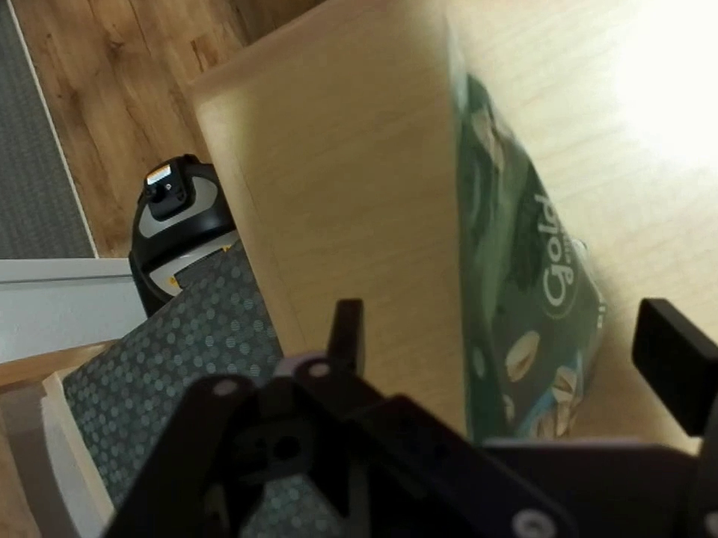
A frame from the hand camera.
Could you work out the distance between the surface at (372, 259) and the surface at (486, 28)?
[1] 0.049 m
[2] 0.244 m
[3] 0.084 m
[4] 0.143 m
4
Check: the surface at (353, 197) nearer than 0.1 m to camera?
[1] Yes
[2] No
2
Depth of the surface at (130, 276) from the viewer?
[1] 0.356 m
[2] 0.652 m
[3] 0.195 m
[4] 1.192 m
4
